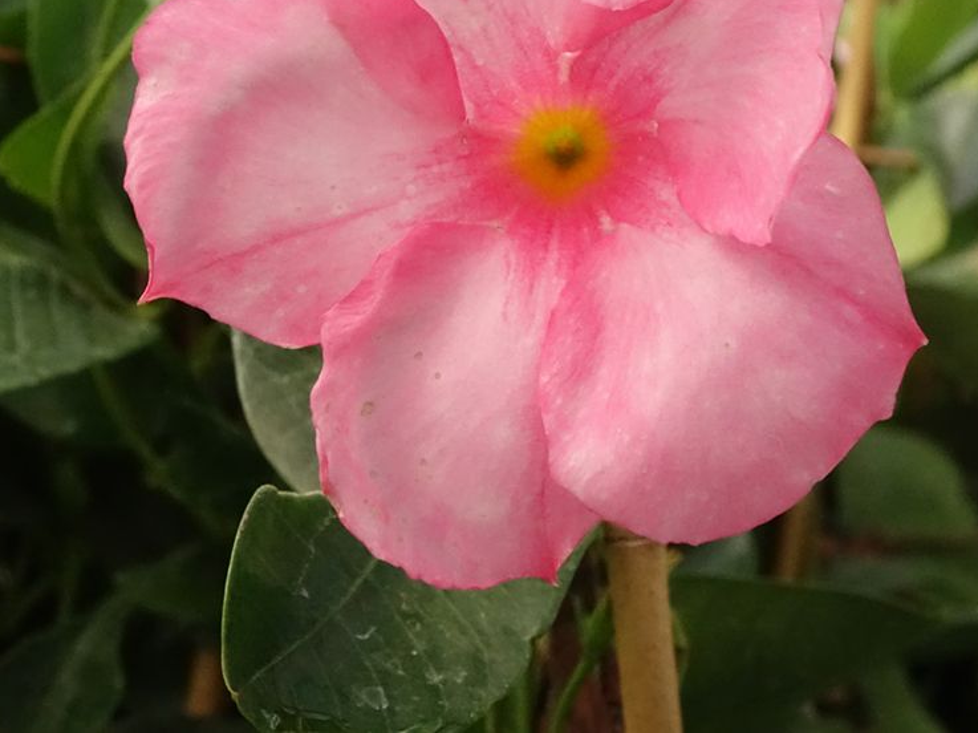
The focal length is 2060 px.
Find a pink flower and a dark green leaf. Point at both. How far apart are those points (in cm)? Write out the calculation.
Pink flower: pixel (531, 193), depth ≈ 21.4 cm
Dark green leaf: pixel (910, 523), depth ≈ 37.8 cm
Offset across the image ≈ 9.5 cm
Depth offset = 37.8 - 21.4 = 16.4 cm
Distance = √(offset across the image² + depth offset²) = √(9.5² + 16.4²) = 19.0 cm
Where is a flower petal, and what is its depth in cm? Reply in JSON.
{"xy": [734, 31], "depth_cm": 19.8}
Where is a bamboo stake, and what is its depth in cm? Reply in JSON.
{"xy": [855, 138], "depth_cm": 37.1}
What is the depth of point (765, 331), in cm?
19.6
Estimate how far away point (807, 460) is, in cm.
19.4
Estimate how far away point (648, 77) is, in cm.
20.6
